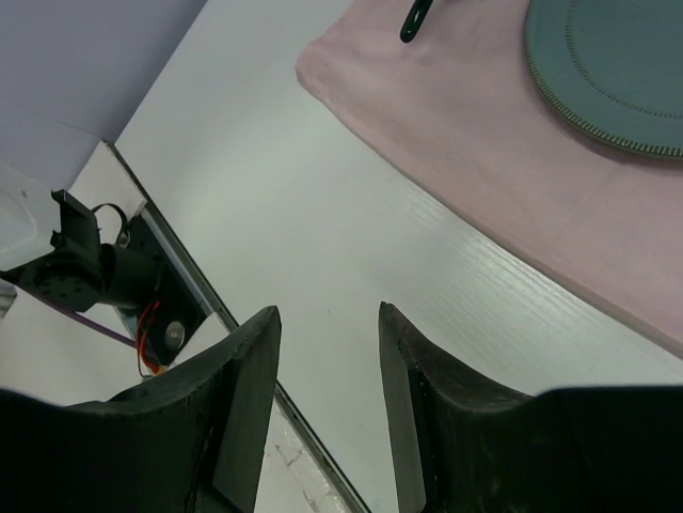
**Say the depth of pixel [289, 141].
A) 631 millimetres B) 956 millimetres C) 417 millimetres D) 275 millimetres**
C

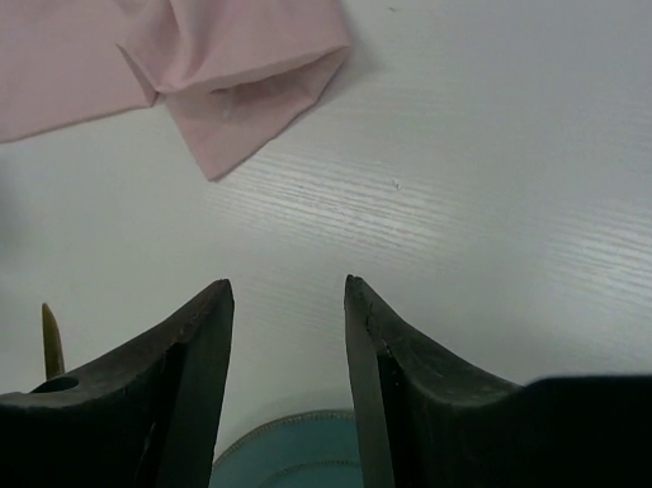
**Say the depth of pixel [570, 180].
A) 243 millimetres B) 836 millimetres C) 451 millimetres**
A

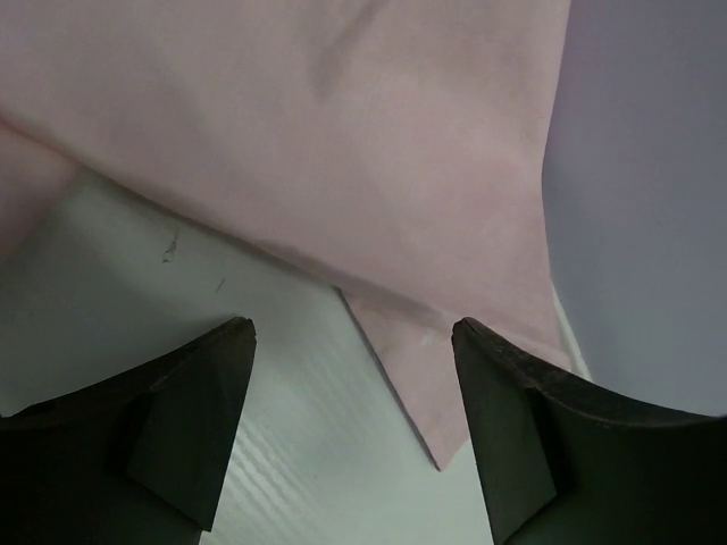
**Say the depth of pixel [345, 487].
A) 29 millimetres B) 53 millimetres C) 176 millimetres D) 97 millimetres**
C

